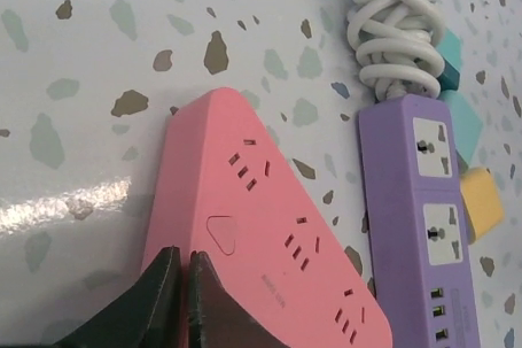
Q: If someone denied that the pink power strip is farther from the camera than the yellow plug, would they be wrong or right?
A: Right.
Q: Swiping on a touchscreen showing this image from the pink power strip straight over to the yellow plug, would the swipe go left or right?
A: Right.
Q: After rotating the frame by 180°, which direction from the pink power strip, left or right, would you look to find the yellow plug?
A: Left.
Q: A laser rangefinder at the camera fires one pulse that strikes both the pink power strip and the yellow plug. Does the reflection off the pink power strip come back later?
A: No.
